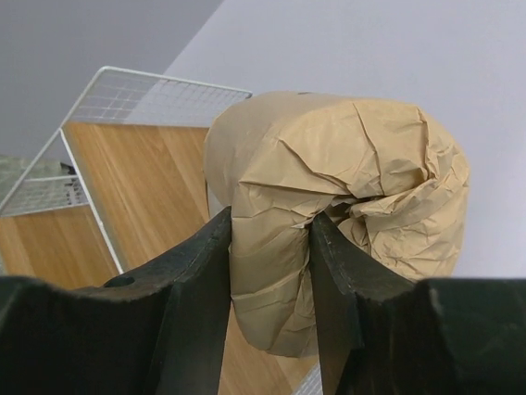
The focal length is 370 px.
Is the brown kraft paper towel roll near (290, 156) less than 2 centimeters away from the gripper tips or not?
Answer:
No.
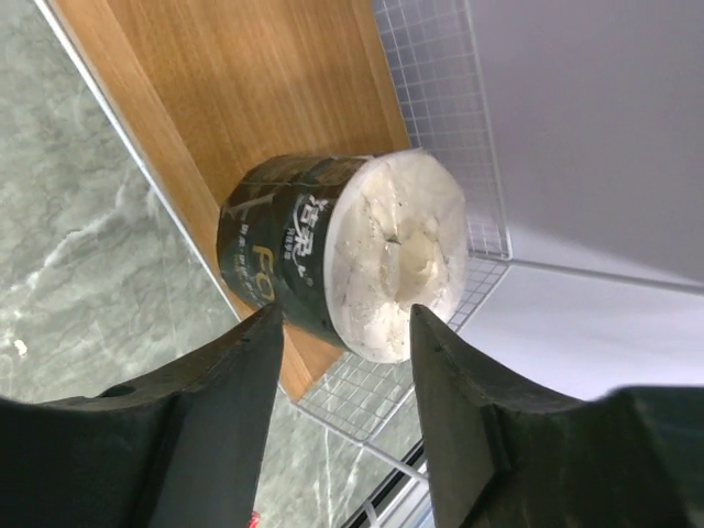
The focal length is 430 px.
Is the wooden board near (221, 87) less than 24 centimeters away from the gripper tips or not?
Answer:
Yes.
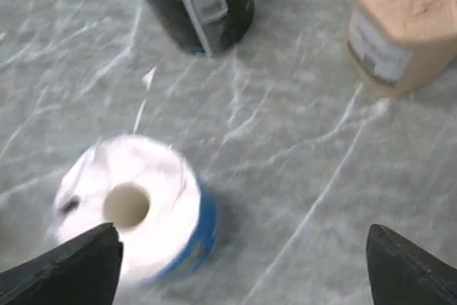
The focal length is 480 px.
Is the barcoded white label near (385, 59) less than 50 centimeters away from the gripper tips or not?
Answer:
Yes.
